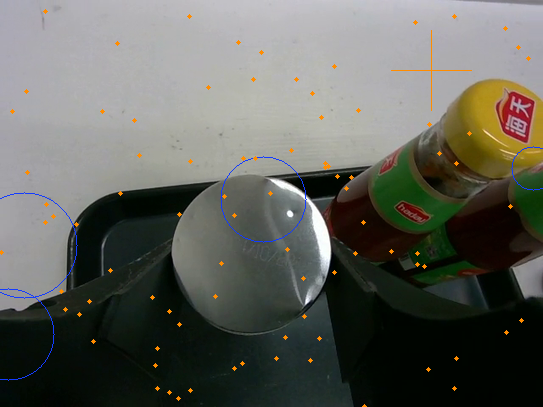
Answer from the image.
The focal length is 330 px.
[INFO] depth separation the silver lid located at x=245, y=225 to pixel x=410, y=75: 25 cm.
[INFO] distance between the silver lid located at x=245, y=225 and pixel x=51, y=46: 33 cm.
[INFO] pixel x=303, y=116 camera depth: 33 cm.
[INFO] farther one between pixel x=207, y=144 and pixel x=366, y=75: Pixel x=366, y=75.
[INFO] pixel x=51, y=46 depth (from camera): 32 cm.
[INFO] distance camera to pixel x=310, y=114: 33 cm.
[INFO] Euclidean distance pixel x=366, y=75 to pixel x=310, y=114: 9 cm.
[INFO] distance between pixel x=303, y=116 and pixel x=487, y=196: 19 cm.
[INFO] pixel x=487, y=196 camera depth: 18 cm.
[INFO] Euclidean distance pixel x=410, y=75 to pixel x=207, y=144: 24 cm.
